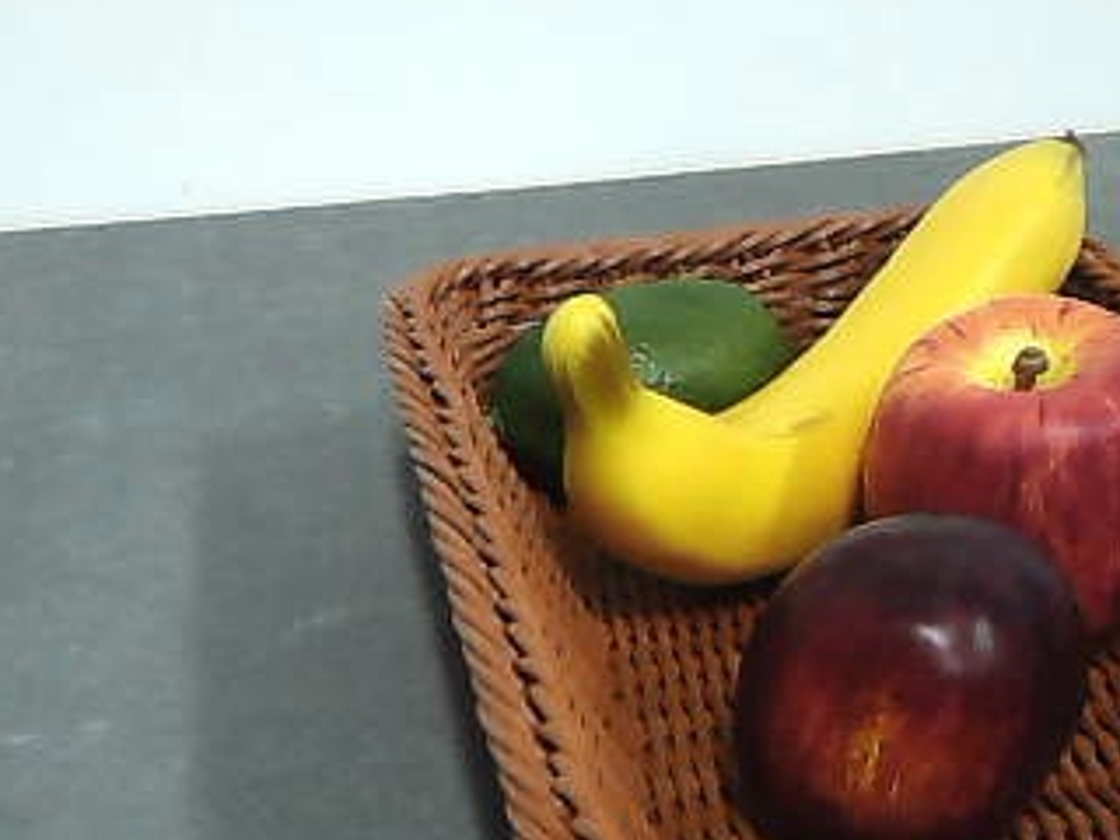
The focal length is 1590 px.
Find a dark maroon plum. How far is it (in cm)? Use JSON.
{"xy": [908, 698], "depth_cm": 26.7}
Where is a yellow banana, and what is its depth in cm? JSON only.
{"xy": [813, 407], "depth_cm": 37.3}
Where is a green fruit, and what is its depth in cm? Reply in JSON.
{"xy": [663, 344], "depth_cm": 40.0}
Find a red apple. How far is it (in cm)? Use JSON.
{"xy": [1030, 442], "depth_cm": 31.8}
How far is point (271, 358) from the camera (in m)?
0.552
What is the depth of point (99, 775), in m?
0.351
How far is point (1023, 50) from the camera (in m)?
0.714
